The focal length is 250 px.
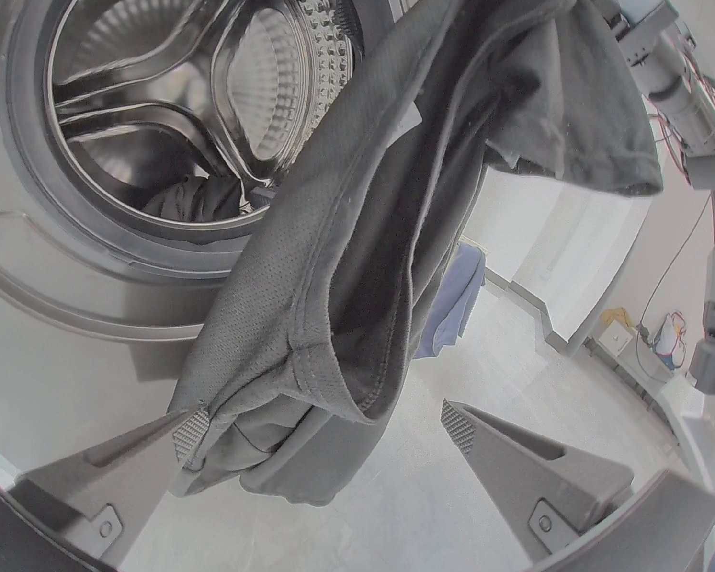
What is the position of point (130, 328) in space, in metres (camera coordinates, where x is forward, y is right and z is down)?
(0.151, -0.184, 0.037)

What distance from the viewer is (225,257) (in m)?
0.20

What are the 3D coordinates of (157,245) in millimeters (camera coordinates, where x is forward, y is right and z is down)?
(142, -143, -30)

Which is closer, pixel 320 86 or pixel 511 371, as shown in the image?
pixel 320 86

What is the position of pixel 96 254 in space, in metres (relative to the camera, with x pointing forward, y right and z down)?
(0.109, -0.171, -0.021)

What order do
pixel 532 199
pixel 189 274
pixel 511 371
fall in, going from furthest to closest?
pixel 532 199 > pixel 511 371 > pixel 189 274

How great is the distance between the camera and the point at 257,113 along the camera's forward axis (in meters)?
0.39

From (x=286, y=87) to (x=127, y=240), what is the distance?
0.46 metres

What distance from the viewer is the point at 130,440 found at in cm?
4.7

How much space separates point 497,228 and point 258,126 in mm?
2150

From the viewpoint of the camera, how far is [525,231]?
6.299ft

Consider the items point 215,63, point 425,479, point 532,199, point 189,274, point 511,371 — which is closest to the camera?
point 189,274

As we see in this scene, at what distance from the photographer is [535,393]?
88.6 centimetres

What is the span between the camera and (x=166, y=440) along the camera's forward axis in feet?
0.19

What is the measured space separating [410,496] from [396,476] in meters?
0.05

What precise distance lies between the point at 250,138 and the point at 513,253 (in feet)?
7.46

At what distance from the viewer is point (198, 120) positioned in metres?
0.30

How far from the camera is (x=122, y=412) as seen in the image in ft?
0.58

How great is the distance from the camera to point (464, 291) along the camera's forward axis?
23.80 inches

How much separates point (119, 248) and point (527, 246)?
2.48 m

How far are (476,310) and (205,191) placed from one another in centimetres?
149.7

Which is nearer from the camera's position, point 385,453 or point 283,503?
point 283,503

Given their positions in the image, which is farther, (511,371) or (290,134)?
(511,371)
